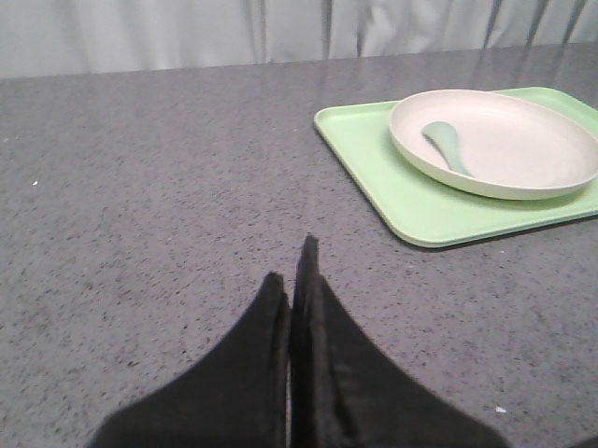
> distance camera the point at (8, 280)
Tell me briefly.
34.4cm.
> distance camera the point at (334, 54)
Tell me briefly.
77.6cm.
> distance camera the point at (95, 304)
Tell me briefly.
32.8cm.
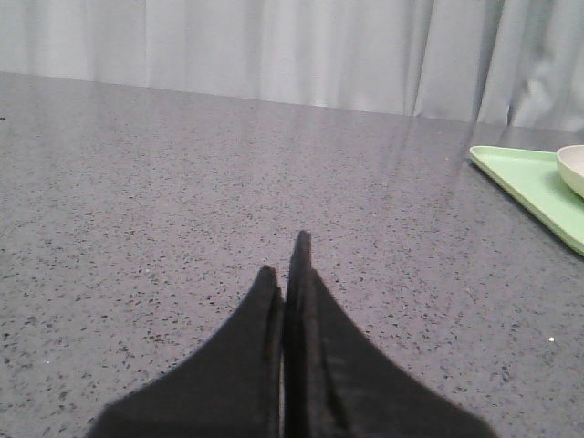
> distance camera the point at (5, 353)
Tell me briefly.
20.0cm.
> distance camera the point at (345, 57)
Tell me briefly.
71.9cm.
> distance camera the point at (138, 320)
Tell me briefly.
22.8cm.
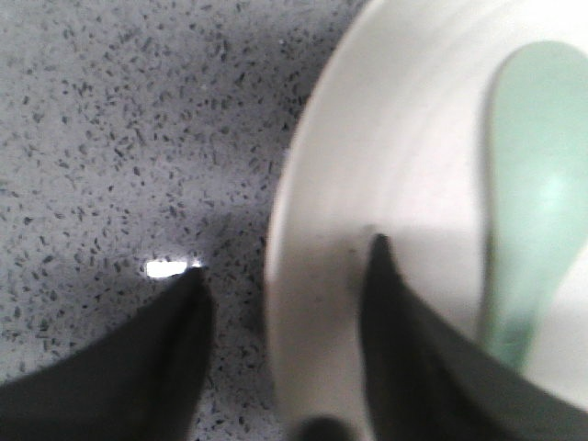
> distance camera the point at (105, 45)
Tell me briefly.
13.7cm.
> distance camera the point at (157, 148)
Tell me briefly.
13.7cm.
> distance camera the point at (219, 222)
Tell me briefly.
13.7cm.
